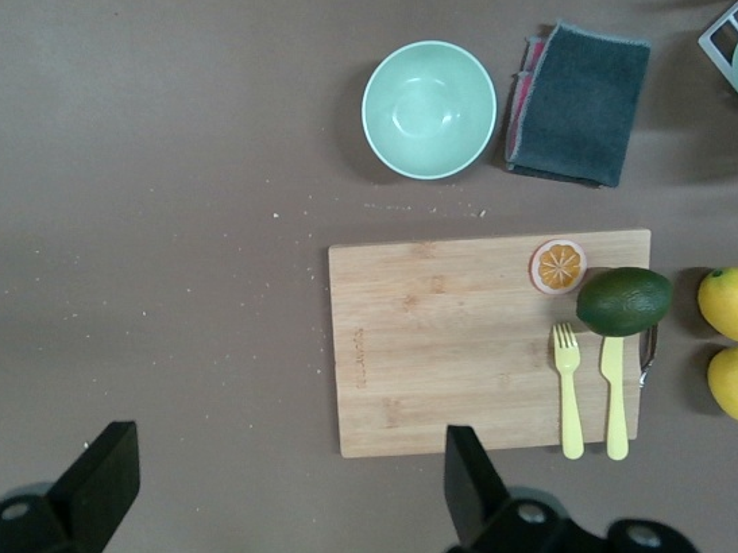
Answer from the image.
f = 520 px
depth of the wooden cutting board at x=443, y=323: 0.54 meters.
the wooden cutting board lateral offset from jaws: 0.13 meters right.
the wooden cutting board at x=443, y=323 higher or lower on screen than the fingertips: Higher.
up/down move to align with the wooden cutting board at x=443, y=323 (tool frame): 0.06 meters down.
